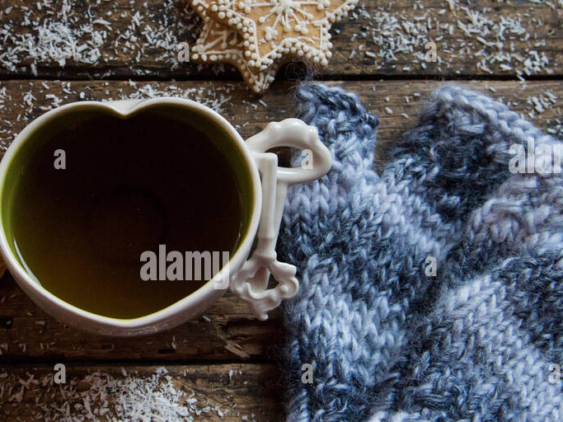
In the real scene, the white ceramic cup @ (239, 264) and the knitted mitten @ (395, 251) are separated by 0.092 m, point to point.
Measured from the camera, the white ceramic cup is 0.376 m away.
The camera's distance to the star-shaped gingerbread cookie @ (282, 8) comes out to 0.436 m.
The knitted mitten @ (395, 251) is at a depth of 0.438 m.
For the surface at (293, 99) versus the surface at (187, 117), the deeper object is the surface at (293, 99).
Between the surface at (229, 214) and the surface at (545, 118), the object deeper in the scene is the surface at (545, 118).
